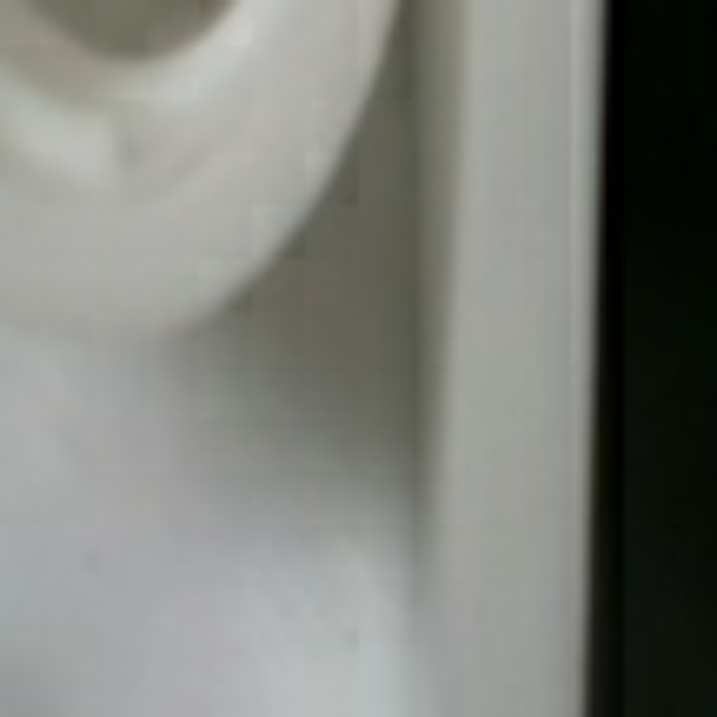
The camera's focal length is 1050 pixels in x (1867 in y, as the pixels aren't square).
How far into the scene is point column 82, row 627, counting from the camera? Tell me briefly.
0.087 m or so.
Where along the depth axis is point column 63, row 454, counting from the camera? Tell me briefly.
Roughly 0.084 m from the viewpoint.
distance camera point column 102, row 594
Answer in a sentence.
Point column 102, row 594 sits about 0.086 m away.
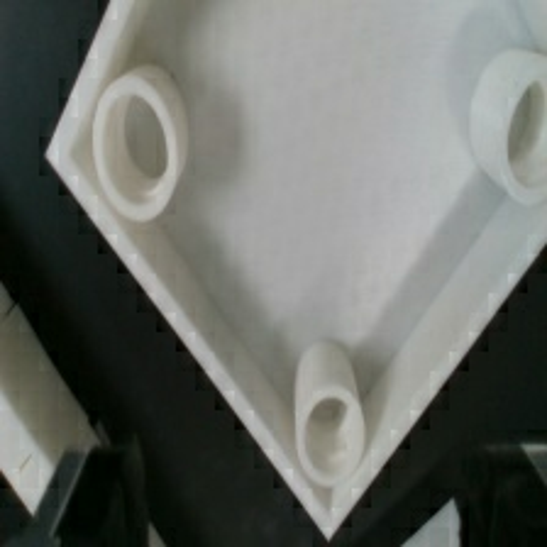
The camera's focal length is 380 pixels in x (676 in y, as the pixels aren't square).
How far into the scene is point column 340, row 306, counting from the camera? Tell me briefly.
0.197 m or so.
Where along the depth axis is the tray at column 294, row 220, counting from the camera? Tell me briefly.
Roughly 0.186 m from the viewpoint.
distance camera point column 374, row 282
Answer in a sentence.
Point column 374, row 282 sits about 0.195 m away.
